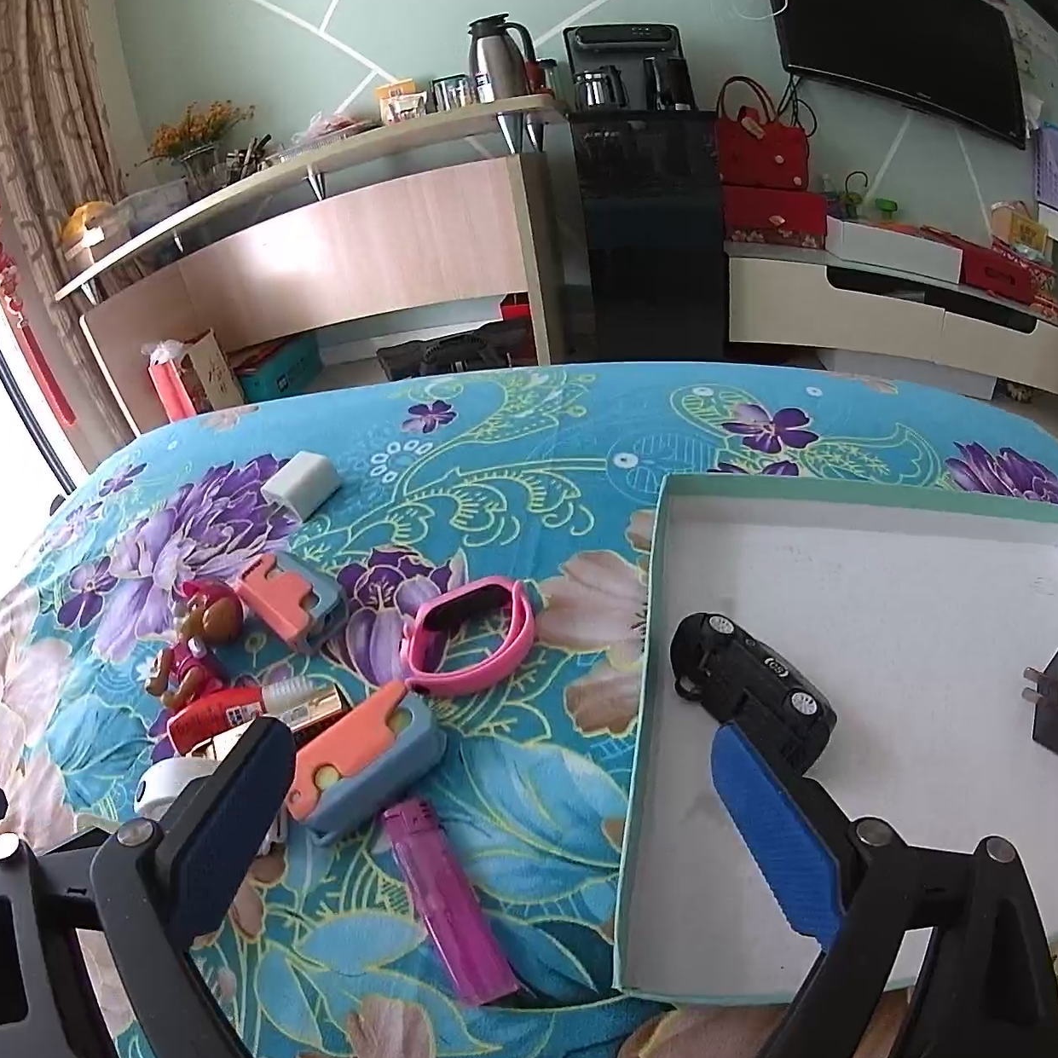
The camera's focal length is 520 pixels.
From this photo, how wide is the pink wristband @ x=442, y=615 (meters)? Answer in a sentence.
Measured across, the pink wristband @ x=442, y=615 comes to 0.061 meters.
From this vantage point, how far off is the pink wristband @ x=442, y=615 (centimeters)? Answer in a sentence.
In camera coordinates, the pink wristband @ x=442, y=615 has a depth of 24.0 centimeters.
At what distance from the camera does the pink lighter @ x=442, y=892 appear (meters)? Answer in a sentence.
The distance from the camera to the pink lighter @ x=442, y=892 is 0.151 meters.
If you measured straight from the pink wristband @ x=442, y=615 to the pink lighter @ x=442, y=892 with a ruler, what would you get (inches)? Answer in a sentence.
The distance separating the pink wristband @ x=442, y=615 and the pink lighter @ x=442, y=892 is roughly 4.9 inches.
